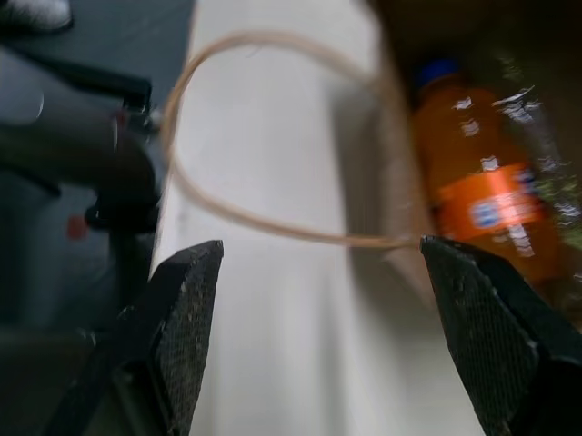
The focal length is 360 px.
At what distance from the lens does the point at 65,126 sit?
1.157 feet

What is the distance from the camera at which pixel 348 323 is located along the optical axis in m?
0.210

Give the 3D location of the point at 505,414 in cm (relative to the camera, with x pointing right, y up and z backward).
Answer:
(4.0, -3.6, -6.5)

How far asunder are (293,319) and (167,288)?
14.2cm

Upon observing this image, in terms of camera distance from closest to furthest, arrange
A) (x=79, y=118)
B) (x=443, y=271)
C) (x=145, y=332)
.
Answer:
1. (x=145, y=332)
2. (x=443, y=271)
3. (x=79, y=118)

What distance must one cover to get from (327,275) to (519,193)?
0.379 ft

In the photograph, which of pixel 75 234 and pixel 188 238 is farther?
pixel 75 234

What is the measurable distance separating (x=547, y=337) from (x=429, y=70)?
8.97 inches

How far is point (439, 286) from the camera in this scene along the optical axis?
93 millimetres

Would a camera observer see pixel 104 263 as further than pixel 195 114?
Yes

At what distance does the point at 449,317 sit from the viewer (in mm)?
86

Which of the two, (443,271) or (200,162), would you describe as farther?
(200,162)

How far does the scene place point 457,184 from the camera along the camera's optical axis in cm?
20.9

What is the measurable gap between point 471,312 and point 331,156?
0.588ft

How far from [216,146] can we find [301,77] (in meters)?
0.088

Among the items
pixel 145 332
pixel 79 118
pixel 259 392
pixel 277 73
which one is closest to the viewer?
pixel 145 332

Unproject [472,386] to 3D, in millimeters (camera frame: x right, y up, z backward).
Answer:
(40, -36, -76)

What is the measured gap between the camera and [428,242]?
0.101 meters

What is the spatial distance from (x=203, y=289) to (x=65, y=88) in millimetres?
382

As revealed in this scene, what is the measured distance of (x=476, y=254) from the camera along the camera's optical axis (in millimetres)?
80

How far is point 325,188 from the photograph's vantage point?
0.234 m

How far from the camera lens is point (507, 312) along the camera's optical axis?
6.3 cm

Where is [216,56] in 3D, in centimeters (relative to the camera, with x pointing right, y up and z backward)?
(-4.7, 10.9, -24.3)
